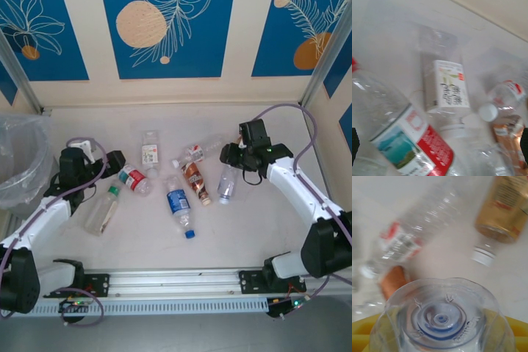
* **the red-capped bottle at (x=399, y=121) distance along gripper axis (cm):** 8
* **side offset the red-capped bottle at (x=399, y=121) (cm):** left by 4
